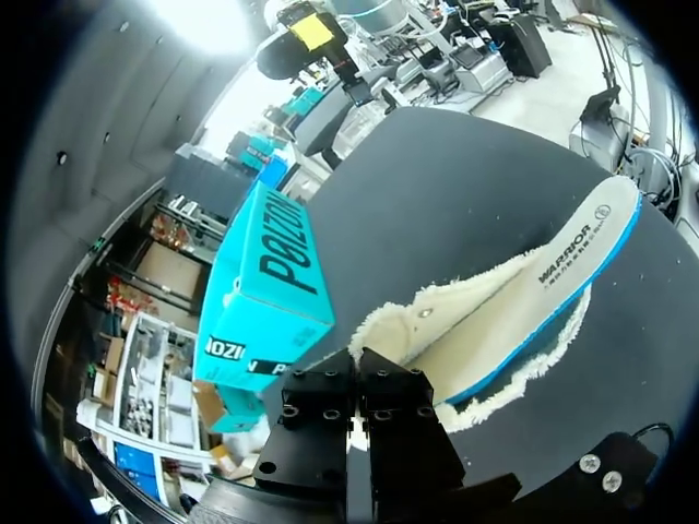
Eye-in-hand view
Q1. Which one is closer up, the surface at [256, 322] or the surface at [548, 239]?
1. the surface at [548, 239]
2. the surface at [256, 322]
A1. 1.

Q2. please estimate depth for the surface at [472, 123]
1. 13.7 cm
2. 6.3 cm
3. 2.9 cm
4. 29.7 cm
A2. 4.

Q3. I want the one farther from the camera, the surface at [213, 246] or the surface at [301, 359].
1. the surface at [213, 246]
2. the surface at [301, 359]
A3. 1.

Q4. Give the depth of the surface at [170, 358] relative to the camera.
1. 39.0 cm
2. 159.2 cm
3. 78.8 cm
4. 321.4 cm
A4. 2.

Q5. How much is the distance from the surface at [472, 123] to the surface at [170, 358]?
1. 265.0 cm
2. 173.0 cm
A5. 1.

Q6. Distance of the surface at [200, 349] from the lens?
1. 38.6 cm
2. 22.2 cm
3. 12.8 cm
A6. 1.

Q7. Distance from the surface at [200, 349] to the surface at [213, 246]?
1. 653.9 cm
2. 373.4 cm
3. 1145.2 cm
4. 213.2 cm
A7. 2.

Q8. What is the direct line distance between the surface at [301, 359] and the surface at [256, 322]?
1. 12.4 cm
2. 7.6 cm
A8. 1.

